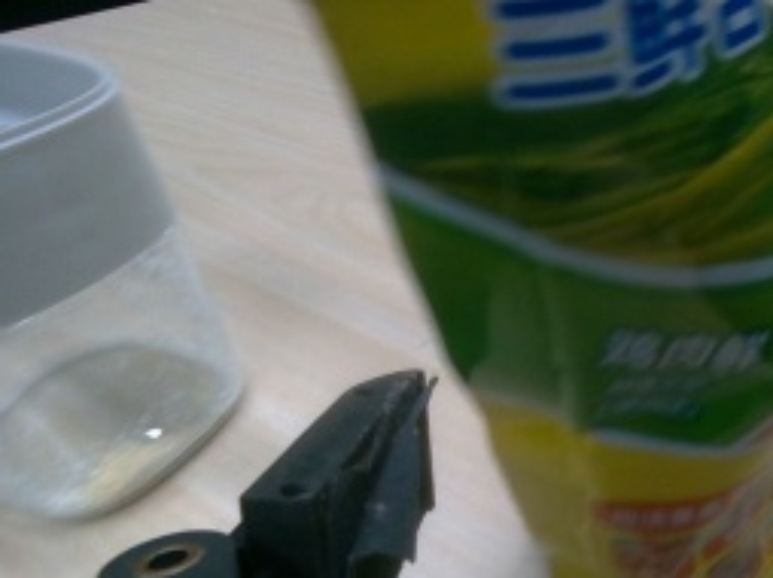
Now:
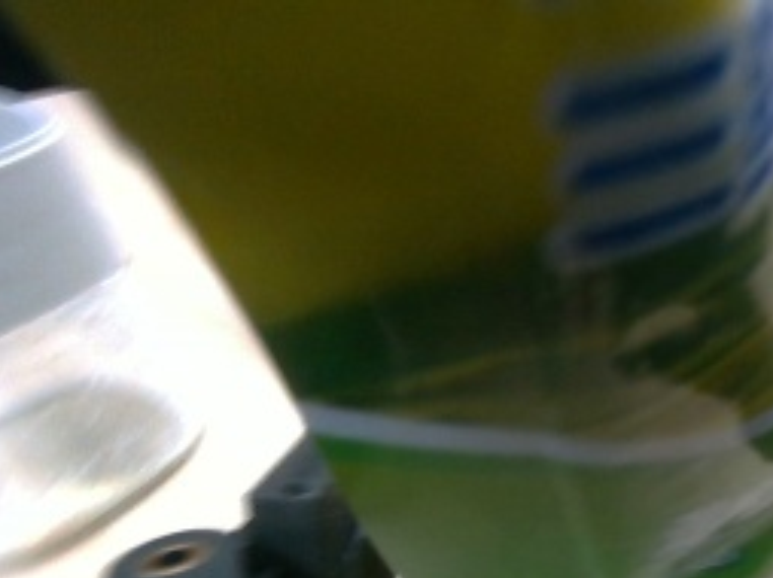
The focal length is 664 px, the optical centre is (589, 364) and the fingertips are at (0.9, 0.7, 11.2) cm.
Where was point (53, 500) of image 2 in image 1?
[108, 456]
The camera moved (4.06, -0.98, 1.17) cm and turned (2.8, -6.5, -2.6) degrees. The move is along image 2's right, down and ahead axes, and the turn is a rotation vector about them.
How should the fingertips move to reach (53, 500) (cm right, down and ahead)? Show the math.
In image 1: (108, 456)
Lens distortion: small
With the camera's turn undone = (108, 456) rotated by (-2.8, 6.5, 2.6) degrees = (208, 463)
Parallax in x = 208 - 53 = 155 px
Pixels from centre = 208 - 589 = -381 px
Depth = (focal length * move right - pixels from centre * move ahead) / parallax = (664 * 4.06 - (-381) * 1.17) / 155 = (2695.84 - (-445.77)) / 155 = 3141.61 / 155 = 20.3 cm
Right of the camera ~ -16.6 cm
Down from the camera ~ 4.2 cm
From the fingertips = (right, down, depth) - fingertips = (-16.6, 4.2, 20.3) - (0.9, 0.7, 11.2) = (-17.5, 3.5, 9.1) cm
Would closing now pinch that exact spot? no
